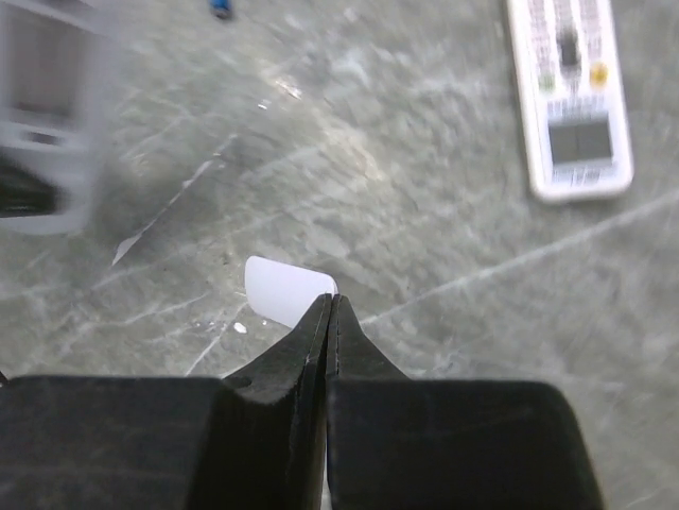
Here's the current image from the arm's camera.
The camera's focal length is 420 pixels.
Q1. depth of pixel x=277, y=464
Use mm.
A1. It's about 57 mm away.

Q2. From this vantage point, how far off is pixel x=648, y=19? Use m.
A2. About 0.227 m from the camera.

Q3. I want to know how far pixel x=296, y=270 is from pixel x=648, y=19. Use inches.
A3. Roughly 9.3 in.

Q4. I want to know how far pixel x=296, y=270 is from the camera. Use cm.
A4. 17.5 cm, roughly.

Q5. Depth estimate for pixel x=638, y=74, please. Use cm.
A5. 22.6 cm or so.

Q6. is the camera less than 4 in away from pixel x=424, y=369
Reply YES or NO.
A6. NO

